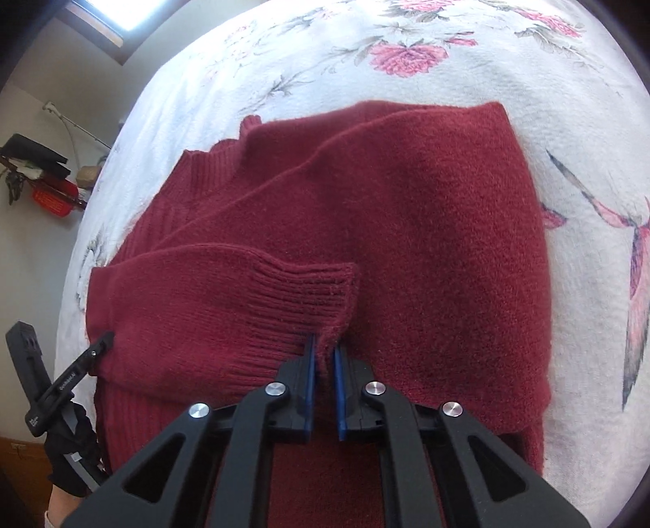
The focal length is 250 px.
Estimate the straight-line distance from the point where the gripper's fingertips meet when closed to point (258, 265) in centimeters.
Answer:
5.8

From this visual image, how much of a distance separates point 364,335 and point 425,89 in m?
0.181

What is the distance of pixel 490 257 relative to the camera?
0.080 m

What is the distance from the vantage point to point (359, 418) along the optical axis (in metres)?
0.066

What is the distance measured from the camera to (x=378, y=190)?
113 mm

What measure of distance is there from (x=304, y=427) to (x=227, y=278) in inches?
4.16

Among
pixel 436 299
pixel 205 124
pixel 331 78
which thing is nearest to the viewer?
pixel 436 299

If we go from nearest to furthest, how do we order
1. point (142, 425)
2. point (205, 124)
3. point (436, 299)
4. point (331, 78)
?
point (436, 299) → point (142, 425) → point (331, 78) → point (205, 124)

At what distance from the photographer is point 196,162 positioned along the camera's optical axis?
8.52 inches

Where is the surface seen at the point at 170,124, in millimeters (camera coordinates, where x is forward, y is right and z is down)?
(366, -315, -308)

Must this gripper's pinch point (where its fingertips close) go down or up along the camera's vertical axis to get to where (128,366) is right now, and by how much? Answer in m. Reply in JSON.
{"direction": "down", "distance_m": 0.045}

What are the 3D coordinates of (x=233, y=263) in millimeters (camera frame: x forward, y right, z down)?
(144, -56, -8)

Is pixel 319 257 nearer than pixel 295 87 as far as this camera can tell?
Yes

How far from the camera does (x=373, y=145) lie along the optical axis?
116 mm

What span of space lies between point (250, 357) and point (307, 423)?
0.067 m

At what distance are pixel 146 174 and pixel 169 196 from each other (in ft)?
0.651

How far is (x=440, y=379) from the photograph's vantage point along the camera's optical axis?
0.082 meters

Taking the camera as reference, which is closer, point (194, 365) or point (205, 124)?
point (194, 365)

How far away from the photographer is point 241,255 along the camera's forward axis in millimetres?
144

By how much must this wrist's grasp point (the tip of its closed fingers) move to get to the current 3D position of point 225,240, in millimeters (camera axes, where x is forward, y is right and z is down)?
(31, -69, -61)

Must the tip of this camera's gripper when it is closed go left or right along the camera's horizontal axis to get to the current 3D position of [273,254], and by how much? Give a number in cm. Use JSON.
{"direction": "left", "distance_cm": 3.1}

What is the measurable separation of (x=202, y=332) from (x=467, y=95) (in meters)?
0.243

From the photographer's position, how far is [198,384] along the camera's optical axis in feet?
0.414

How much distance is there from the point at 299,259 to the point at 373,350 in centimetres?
6.1

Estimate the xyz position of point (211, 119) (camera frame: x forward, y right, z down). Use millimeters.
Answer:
(279, -164, -225)

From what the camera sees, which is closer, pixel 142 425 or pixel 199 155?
pixel 142 425

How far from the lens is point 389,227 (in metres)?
0.108
